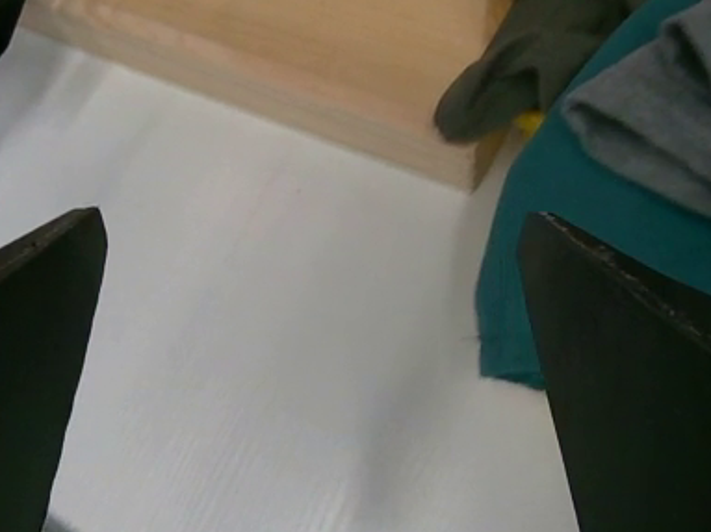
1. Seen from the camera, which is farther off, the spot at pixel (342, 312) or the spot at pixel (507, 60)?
the spot at pixel (342, 312)
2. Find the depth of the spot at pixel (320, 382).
approx. 0.418 m
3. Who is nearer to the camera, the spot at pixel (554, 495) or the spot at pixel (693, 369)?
the spot at pixel (693, 369)
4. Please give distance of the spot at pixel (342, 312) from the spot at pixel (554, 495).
approx. 0.147 m
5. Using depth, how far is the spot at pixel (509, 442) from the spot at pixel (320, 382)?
approx. 0.106 m
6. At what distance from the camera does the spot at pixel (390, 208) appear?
approx. 0.451 m
